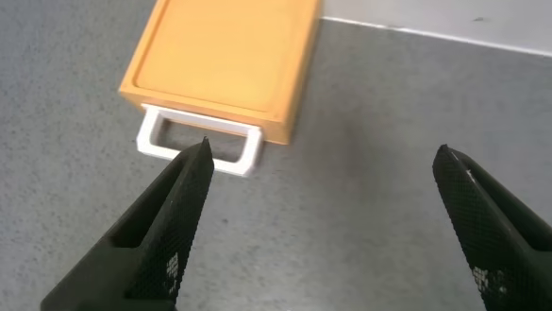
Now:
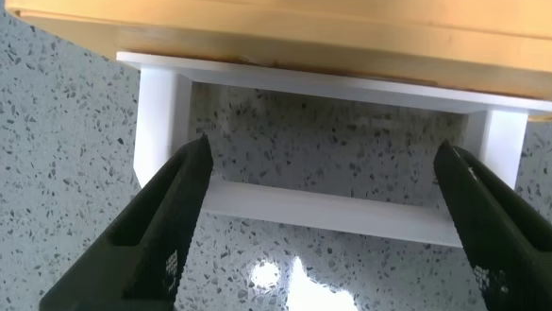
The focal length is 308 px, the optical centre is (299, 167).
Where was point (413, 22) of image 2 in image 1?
[211, 101]
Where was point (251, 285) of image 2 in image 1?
hidden
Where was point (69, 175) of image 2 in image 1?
[109, 152]
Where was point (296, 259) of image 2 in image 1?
hidden
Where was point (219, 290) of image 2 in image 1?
hidden
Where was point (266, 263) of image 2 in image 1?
hidden
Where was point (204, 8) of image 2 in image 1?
[164, 94]
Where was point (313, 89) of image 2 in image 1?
[199, 122]
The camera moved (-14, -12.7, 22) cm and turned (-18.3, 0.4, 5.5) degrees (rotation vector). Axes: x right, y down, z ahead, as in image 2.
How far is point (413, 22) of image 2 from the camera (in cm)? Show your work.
Same point in image 1: (211, 101)
Lens distortion: small
Without the rotation = (211, 101) rotated by (18.3, -0.4, -5.5) degrees = (185, -3)
Parallax in x = 185 - 413 = -228 px
Pixels from centre = 185 - 299 = -114 px
Depth = (focal length * move right - pixels from centre * move ahead) / parallax = (308 * (-14) - (-114) * 22) / (-228) = (-4312 - (-2508)) / (-228) = -1804 / (-228) = 7.9 cm
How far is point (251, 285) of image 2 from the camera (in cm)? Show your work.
Same point in image 1: hidden, so can't triangulate
Depth by eye ~ 16.3 cm
